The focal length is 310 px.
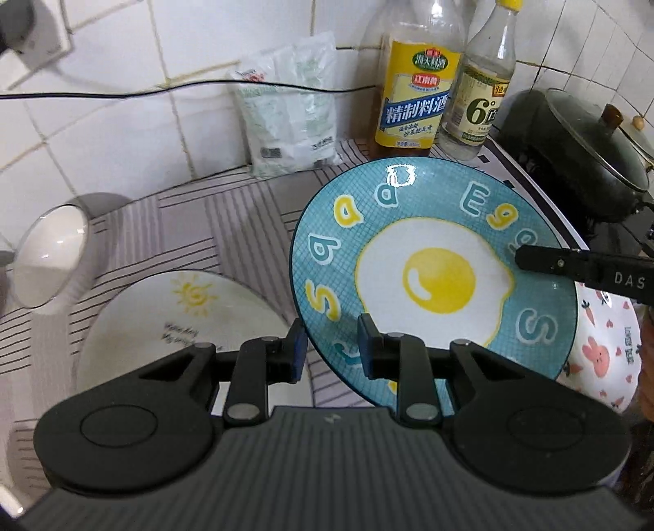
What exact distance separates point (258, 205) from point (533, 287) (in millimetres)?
266

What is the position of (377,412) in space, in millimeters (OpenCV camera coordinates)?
(10, 35, 61)

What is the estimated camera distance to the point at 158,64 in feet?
0.681

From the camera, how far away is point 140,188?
307 millimetres

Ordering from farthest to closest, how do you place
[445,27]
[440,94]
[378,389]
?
[440,94] > [445,27] > [378,389]

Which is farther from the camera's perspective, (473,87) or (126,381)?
(473,87)

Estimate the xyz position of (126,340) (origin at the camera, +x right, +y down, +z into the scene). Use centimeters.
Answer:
(-17.1, 7.3, 20.7)

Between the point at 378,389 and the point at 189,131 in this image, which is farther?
the point at 189,131

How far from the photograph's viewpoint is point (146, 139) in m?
0.264

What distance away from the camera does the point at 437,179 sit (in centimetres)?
23.3

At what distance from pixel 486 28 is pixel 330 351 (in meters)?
0.370

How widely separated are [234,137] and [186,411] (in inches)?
12.60

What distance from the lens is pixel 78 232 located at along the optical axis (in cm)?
23.9

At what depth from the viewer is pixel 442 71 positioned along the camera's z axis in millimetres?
251

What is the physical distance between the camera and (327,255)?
198 mm

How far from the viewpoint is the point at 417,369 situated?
3.11 inches

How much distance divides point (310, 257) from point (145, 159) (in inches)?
9.39

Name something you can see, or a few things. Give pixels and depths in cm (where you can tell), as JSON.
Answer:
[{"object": "yellow-labelled bottle", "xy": [417, 82], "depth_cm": 26.1}, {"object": "blue plate", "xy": [433, 262], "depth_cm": 21.3}, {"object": "sun drawing", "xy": [195, 295], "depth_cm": 23.3}, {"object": "dark lidded pot", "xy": [585, 155], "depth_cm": 30.7}, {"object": "clear vinegar bottle", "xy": [482, 86]}, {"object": "white bag", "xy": [290, 110], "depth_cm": 26.5}]
